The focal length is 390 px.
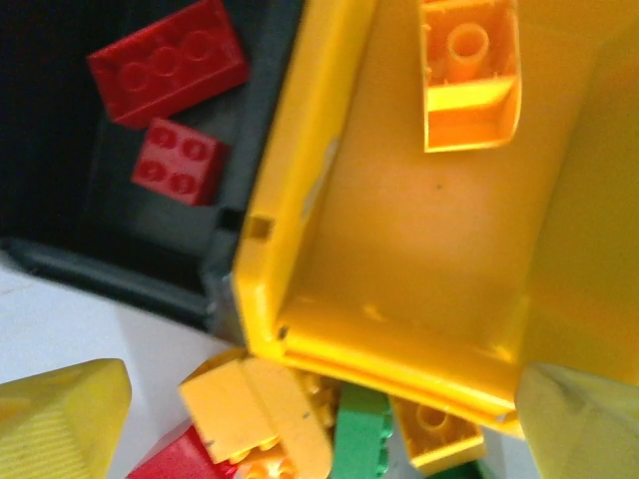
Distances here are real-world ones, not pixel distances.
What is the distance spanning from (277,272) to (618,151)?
4.96 inches

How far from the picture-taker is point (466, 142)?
15.7 cm

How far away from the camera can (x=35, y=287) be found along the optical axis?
21.2cm

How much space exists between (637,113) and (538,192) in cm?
4.8

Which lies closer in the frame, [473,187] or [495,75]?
[495,75]

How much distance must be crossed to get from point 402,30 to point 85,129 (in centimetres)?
15.7

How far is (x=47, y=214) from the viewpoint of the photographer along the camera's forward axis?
18.1 centimetres

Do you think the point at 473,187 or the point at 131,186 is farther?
the point at 131,186

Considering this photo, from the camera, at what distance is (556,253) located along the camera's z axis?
0.514 ft

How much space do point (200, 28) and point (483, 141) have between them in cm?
12.9

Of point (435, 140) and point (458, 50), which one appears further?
point (435, 140)

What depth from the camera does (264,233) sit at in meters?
0.114

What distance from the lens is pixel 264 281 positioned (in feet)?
0.375

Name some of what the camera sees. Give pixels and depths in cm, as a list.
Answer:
- yellow bin (299, 200): 12.4 cm
- black bin (119, 264): 16.2 cm
- yellow brick (469, 76): 13.9 cm

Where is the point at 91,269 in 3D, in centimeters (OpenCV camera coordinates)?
(-9.3, 1.3, 16.0)

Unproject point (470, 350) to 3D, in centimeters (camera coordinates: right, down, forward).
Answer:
(6.5, 4.7, 16.5)

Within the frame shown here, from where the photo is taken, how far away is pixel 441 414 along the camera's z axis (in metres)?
0.169

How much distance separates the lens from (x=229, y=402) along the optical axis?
0.555 feet
